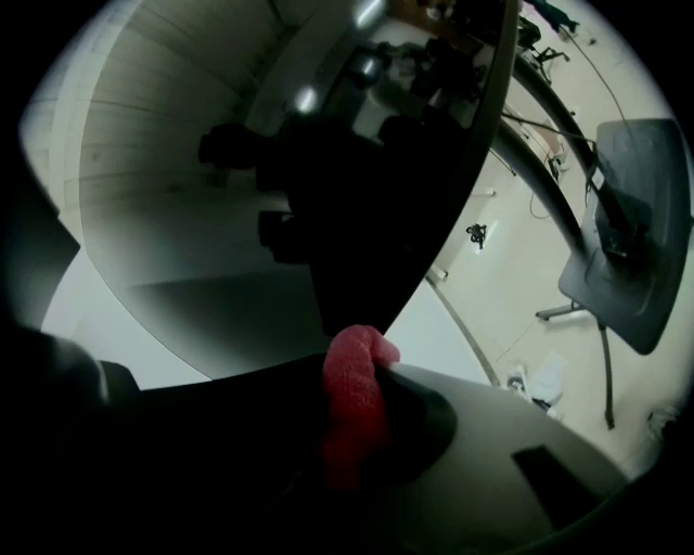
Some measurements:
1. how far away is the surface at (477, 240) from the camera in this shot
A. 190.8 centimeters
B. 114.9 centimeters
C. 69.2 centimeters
B
